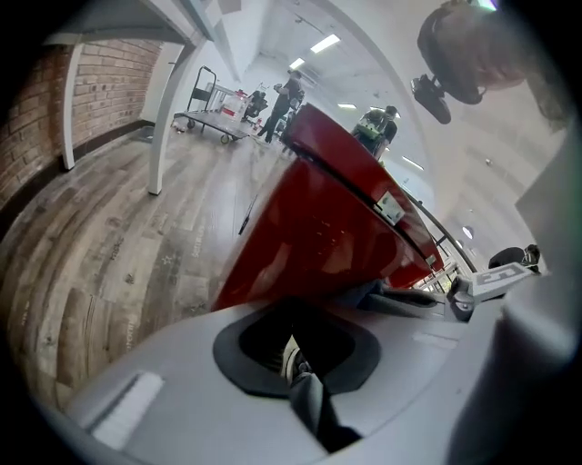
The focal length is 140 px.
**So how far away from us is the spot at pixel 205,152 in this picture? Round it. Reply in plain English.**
The camera is separated from the spot at pixel 205,152 by 111 cm.

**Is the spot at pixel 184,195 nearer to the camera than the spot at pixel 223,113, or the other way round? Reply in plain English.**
Between the spot at pixel 223,113 and the spot at pixel 184,195, the one closer to the camera is the spot at pixel 184,195.

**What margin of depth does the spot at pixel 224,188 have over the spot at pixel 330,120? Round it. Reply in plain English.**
The depth offset of the spot at pixel 224,188 relative to the spot at pixel 330,120 is 83 cm.

